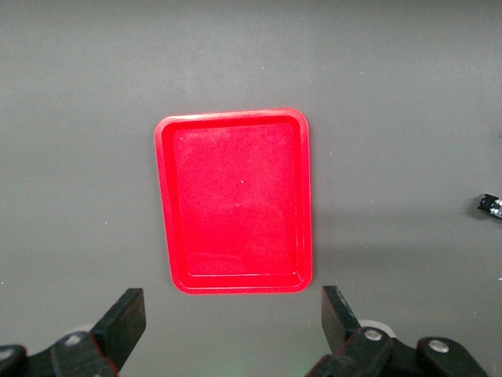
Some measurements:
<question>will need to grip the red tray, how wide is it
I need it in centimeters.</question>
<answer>26.9</answer>
